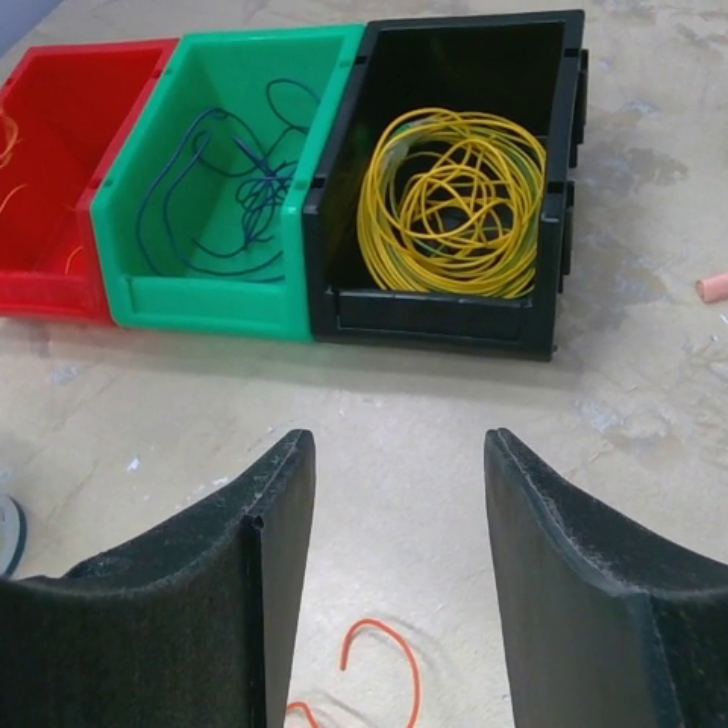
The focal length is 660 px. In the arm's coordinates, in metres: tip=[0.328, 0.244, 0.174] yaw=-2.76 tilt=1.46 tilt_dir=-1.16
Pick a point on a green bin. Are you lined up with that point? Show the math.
Green bin: pixel (197, 203)
Spot straight below the gripper: (483, 604)
Gap right in the image ≈ -0.161 m
Gap up in the image ≈ 0.245 m
Image right, in the arm's axes = (cos(yaw), sin(yaw)) = (cos(-2.76), sin(-2.76)) = (-0.928, -0.372)
Image up, in the arm's axes = (-sin(yaw), cos(yaw)) = (0.372, -0.928)
Move = gap right · image right + gap up · image up = -0.161 · (-0.928, -0.372) + 0.245 · (0.372, -0.928) = (0.241, -0.167) m
New position = tip + move = (0.328, 0.244) + (0.241, -0.167) = (0.569, 0.077) m
Length of the move = √(0.241² + (-0.167)²) = 0.293 m
Lined up (within 0.02 m)? 0.293 ≥ 0.02, so no
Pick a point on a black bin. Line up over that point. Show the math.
Black bin: pixel (498, 64)
Spot straight below the gripper: (483, 604)
Gap right in the image ≈ 0.034 m
Gap up in the image ≈ 0.277 m
Image right, in the arm's axes = (cos(yaw), sin(yaw)) = (cos(-2.76), sin(-2.76)) = (-0.928, -0.372)
Image up, in the arm's axes = (-sin(yaw), cos(yaw)) = (0.372, -0.928)
Move = gap right · image right + gap up · image up = 0.034 · (-0.928, -0.372) + 0.277 · (0.372, -0.928) = (0.071, -0.270) m
New position = tip + move = (0.328, 0.244) + (0.071, -0.270) = (0.399, -0.026) m
Length of the move = √(0.071² + (-0.270)²) = 0.279 m
Lined up before moving (within 0.02 m)? 0.279 ≥ 0.02, so no
